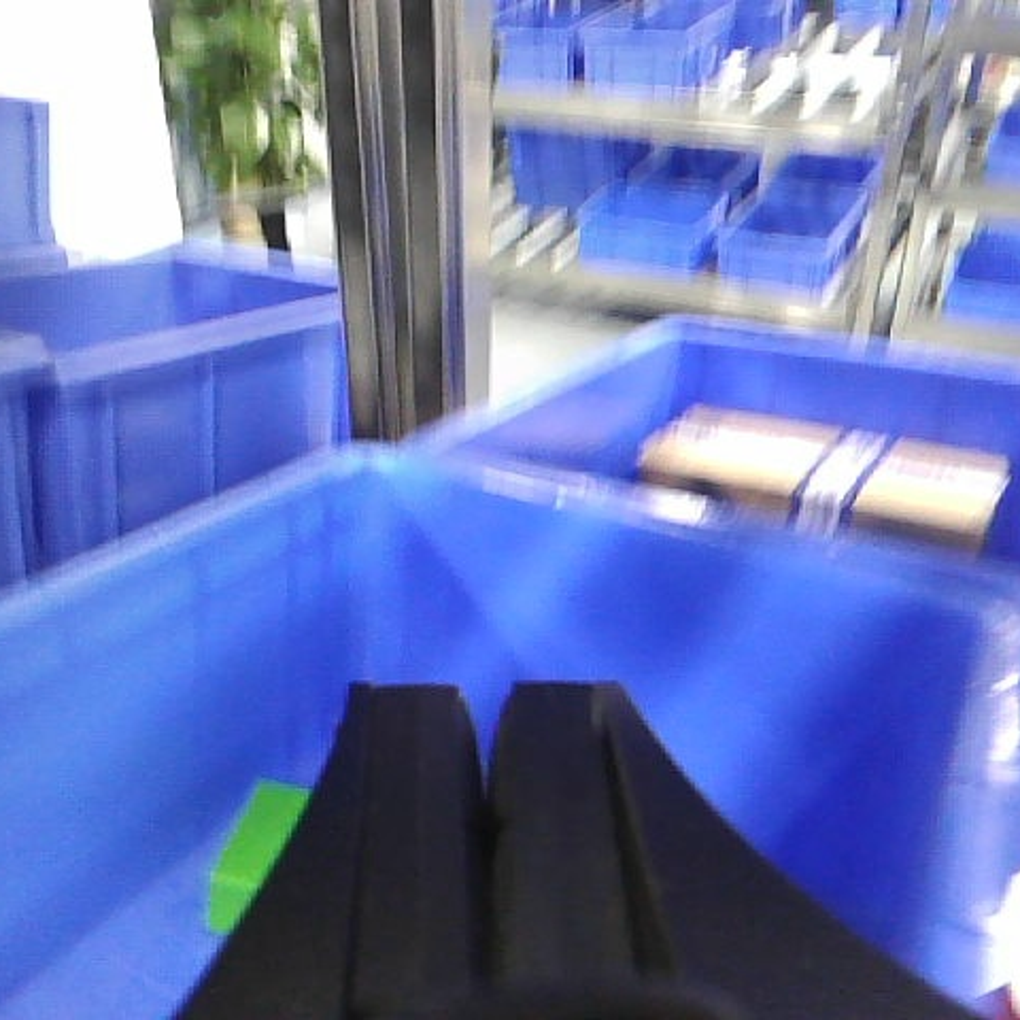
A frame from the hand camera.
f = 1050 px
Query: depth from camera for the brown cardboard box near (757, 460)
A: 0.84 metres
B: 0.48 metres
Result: A: 0.84 metres
